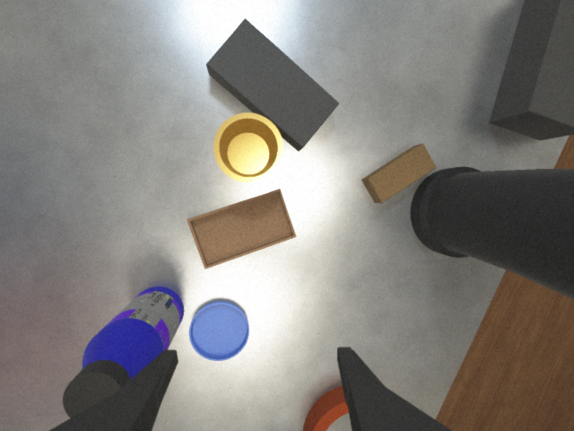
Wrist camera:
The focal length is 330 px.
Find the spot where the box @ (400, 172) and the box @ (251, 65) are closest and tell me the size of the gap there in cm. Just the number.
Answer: 7
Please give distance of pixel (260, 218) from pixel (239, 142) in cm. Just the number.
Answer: 7
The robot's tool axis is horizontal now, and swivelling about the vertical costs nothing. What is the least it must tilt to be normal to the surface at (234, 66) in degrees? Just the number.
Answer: 90
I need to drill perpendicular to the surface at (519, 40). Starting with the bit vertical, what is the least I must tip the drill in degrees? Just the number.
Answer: 90
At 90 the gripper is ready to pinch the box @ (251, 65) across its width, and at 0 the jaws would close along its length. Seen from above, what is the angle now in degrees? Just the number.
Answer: 40
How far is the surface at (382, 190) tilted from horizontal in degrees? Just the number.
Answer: 1
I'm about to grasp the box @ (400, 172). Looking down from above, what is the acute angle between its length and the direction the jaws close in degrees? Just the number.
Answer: 31
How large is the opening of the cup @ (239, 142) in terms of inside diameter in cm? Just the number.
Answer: 5
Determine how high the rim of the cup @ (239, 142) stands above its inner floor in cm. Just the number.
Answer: 4
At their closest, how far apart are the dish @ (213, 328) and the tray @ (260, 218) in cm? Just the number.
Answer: 3
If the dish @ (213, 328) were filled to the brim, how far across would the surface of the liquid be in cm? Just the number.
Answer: 5
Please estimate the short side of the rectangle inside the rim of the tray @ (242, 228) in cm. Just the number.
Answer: 4
